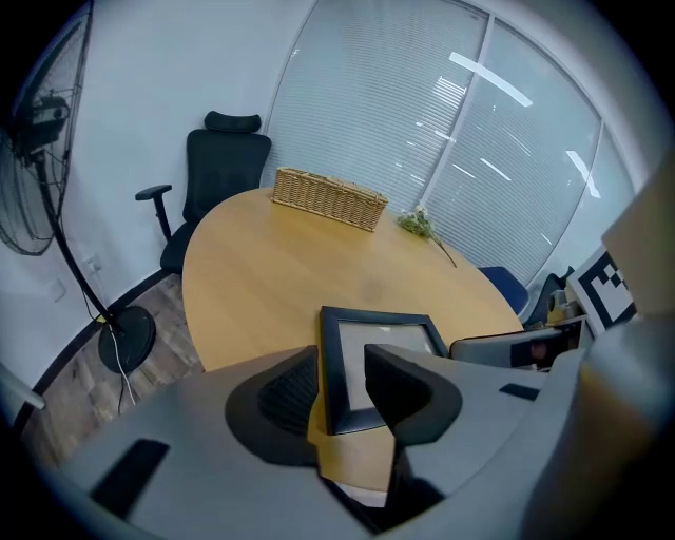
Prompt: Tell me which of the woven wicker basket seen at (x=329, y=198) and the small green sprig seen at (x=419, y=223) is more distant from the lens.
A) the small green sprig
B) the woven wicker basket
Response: A

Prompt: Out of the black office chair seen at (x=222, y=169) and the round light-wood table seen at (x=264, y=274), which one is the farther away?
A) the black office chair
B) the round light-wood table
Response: A

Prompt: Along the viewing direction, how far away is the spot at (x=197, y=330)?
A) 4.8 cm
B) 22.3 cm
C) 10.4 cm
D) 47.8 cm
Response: C

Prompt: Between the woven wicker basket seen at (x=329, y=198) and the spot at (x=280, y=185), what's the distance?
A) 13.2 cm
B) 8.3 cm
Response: A

